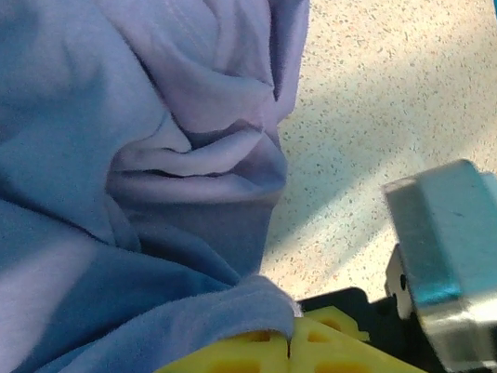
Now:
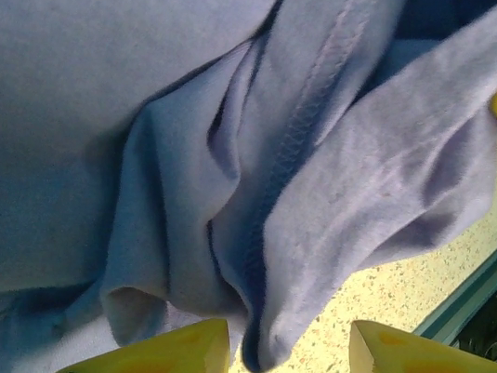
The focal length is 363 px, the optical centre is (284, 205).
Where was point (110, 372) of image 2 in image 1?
on the gripper
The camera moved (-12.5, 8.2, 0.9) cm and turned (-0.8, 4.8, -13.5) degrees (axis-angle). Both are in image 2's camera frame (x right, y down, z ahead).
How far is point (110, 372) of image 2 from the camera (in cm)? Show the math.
Same point in image 1: it moves with the camera, so can't triangulate
Depth ≈ 6.5 cm
